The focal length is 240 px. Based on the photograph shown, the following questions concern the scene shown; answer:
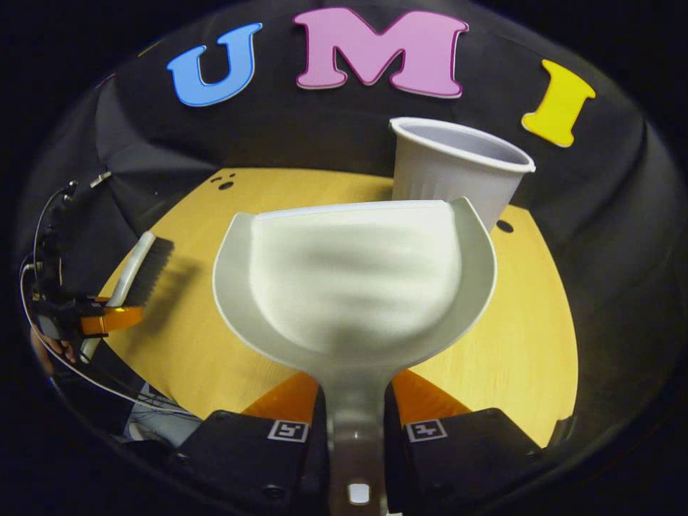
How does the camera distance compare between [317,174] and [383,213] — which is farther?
[317,174]

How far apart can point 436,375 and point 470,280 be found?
20.2 centimetres

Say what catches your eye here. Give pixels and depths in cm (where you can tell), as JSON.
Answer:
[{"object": "bin", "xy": [454, 175], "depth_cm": 25.1}, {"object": "dustpan", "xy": [353, 279], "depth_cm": 15.8}, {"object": "tabletop", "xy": [525, 322], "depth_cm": 29.0}, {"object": "broom", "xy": [141, 269]}]

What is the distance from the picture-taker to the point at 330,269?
0.163 m

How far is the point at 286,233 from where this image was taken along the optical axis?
177 millimetres

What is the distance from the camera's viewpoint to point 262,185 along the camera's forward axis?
0.617 m

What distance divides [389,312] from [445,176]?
22.1 cm

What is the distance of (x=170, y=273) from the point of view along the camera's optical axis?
0.387m

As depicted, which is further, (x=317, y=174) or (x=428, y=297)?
(x=317, y=174)

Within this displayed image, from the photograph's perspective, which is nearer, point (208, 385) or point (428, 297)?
point (428, 297)

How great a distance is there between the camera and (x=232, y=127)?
1.808 feet

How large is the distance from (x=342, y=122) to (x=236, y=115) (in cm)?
33.3

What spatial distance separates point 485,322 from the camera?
0.300 metres

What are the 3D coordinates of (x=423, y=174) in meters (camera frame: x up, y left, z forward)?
(0.132, -0.109, 0.283)

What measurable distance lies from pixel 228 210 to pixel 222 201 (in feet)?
0.222

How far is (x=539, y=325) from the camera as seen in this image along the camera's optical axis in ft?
0.930

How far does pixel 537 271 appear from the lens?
14.51 inches

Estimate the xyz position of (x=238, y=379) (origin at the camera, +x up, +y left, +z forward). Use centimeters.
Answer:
(-18.7, 14.8, 24.8)
